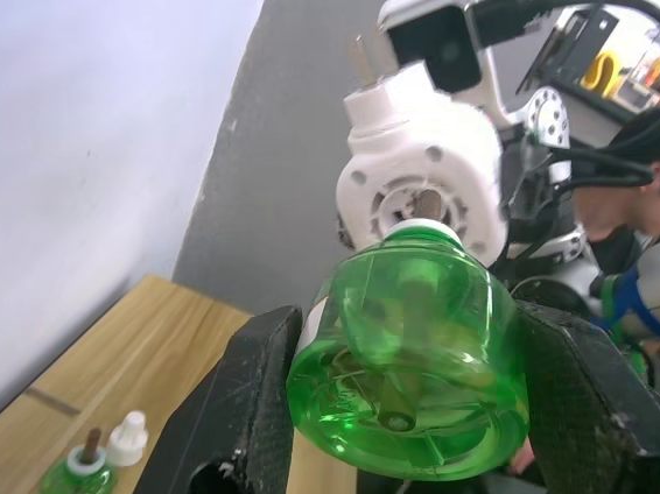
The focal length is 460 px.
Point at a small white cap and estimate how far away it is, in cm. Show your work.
Pixel: (127, 433)
Edges: (118, 468), (137, 410)
Apparent span = √((137 − 118)² + (468 − 410)²) = 61 px
Physical span ≈ 4.4 cm
Distance from the camera = focal length × physical span ÷ apparent span = 460 × 4.4 ÷ 61 = 33.2 cm
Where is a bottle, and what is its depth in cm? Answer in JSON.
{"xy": [408, 350], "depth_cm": 7.3}
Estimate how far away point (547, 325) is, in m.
0.08
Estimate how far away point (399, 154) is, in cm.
14.8
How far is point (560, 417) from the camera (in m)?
0.07
